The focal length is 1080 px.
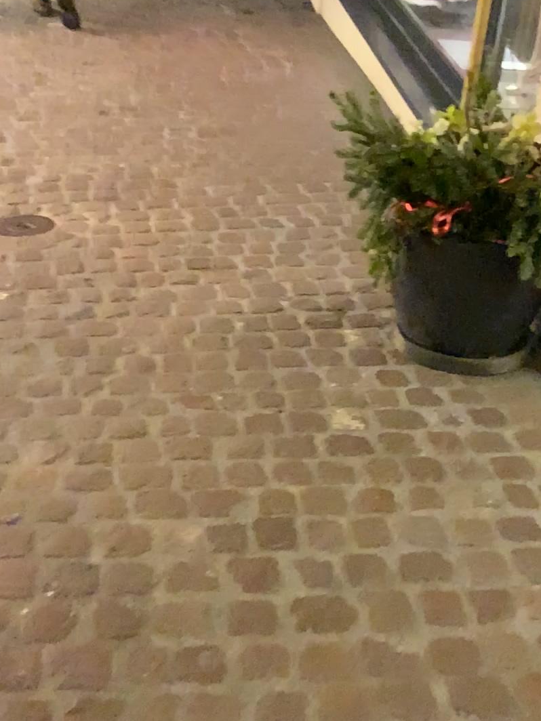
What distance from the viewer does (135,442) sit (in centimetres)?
238

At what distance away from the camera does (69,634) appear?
1790mm

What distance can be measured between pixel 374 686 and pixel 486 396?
42.5 inches

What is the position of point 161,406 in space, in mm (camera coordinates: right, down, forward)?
(-256, 108, 2530)

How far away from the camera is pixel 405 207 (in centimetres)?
260

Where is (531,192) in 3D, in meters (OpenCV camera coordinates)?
(0.61, -0.39, 2.53)

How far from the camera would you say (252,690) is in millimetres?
1690

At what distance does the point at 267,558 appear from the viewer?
200 centimetres

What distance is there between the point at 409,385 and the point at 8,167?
2150mm

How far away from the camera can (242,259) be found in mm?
3397

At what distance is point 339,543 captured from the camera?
2055mm

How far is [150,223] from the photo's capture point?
365 centimetres

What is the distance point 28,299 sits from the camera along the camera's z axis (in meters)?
3.07

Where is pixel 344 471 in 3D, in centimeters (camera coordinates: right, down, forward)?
(16, 24, 229)
